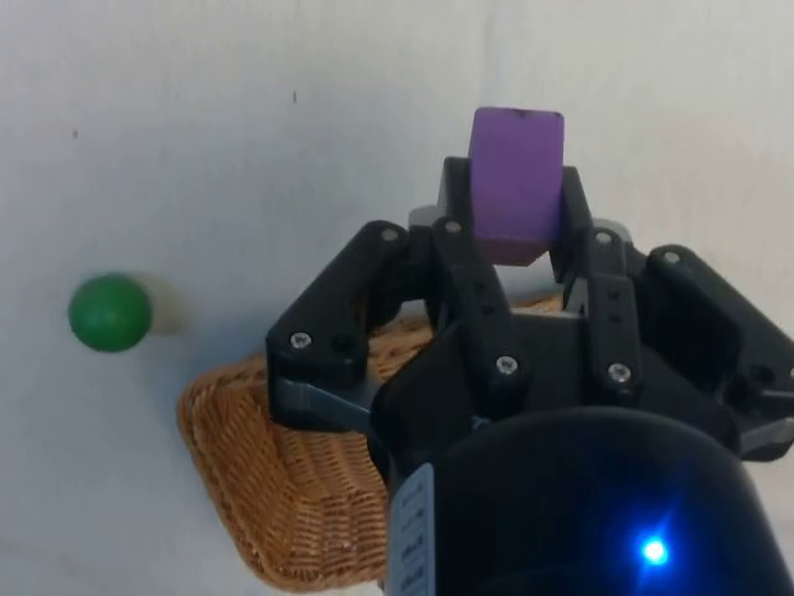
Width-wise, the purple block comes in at 2.5 centimeters.
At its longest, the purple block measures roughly 4.3 centimeters.
